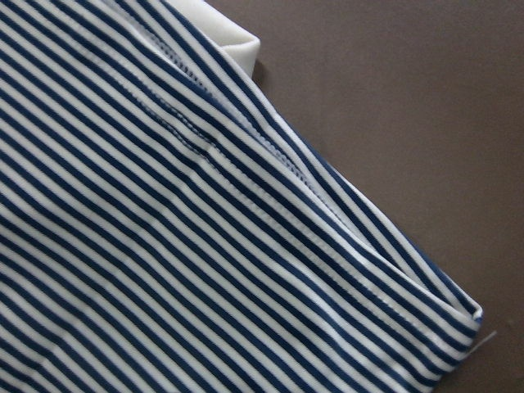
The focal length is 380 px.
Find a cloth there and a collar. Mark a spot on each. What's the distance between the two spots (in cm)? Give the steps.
Cloth there: pixel (164, 246), depth ≈ 15.2 cm
Collar: pixel (222, 33), depth ≈ 15.6 cm
Offset across the image ≈ 9.0 cm
Depth offset = 15.6 - 15.2 = 0.4 cm
Distance = sqrt(offset across the image^2 + depth offset^2) = sqrt(9.0^2 + 0.4^2) = 9.0 cm
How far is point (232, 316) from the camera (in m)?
0.150
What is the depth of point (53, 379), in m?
0.148
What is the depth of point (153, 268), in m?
0.151
